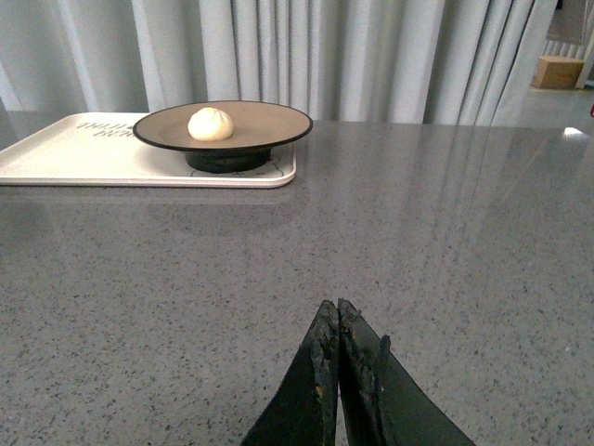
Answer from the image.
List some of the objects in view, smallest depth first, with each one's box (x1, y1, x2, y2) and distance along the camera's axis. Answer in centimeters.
1. black bowl: [185, 148, 271, 174]; 44.3 cm
2. cream-colored bun: [187, 107, 234, 141]; 47.0 cm
3. white tray: [0, 112, 296, 189]; 52.2 cm
4. brown plate: [133, 101, 313, 153]; 54.0 cm
5. white curtain: [0, 0, 556, 125]; 64.4 cm

